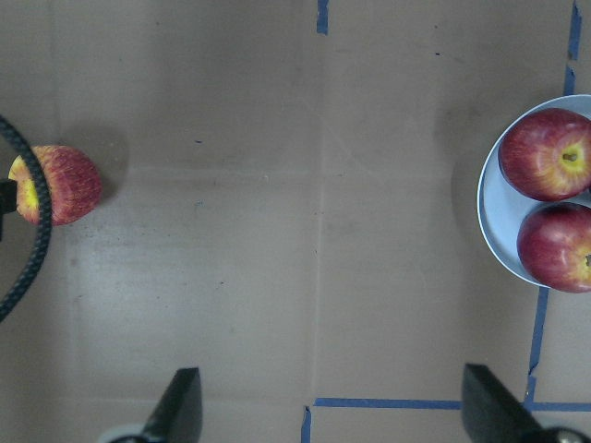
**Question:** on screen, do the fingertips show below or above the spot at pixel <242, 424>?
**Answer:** above

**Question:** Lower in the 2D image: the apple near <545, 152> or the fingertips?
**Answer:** the fingertips

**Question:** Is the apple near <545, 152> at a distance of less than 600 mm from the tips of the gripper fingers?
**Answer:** yes

